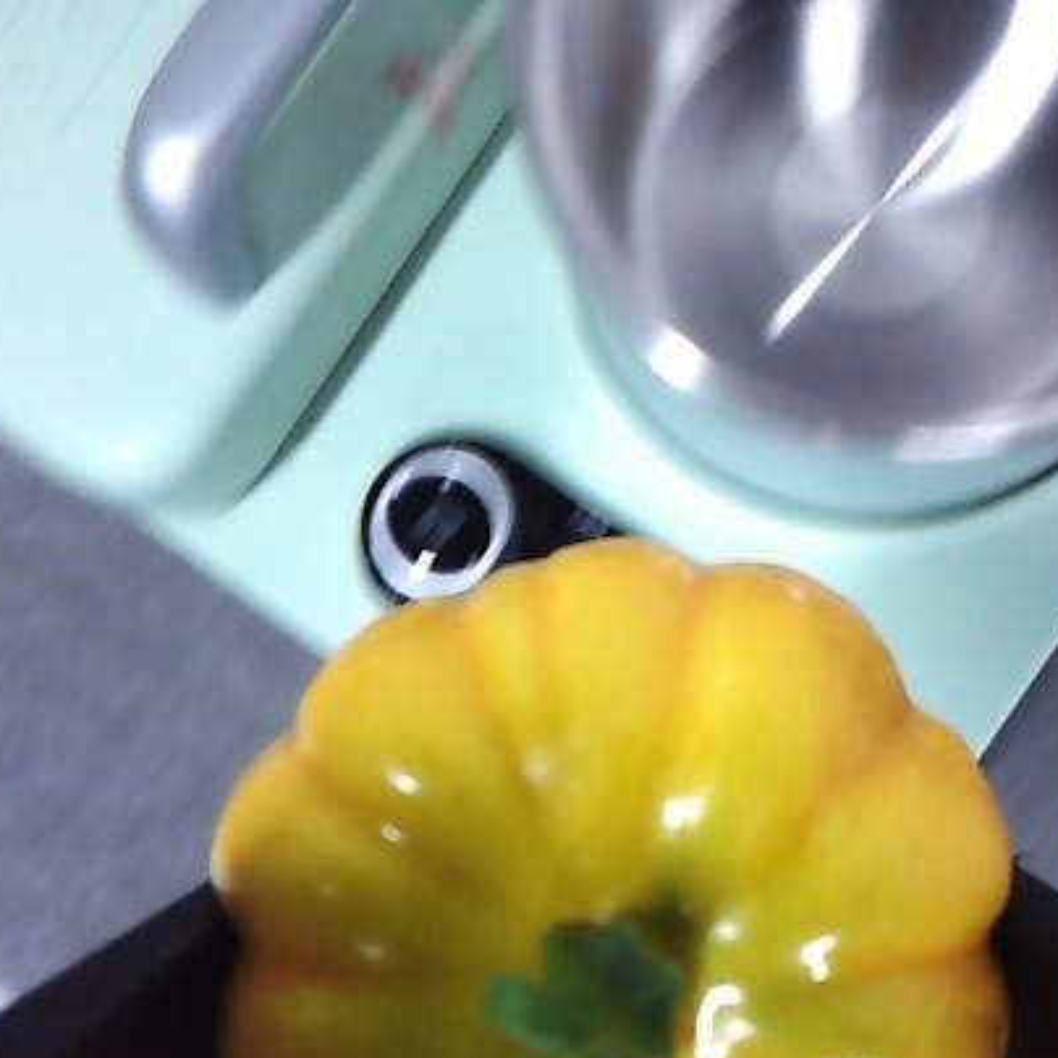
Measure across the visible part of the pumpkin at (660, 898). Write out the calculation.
Real span ≈ 7.2 cm
Endpoints: (223, 898), (1006, 898)
Apparent span = 1006 - 223 = 783 px
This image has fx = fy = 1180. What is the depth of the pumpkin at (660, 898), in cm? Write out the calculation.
Distance = focal length * real span / apparent span = 1180 * 7.2 / 783 = 10.9 cm
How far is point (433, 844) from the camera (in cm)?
10.6
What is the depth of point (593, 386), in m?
0.295
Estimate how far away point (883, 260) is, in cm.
29.2
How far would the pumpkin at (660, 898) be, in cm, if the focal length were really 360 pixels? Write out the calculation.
Distance = focal length * real span / apparent span = 360 * 7.2 / 783 = 3.3 cm
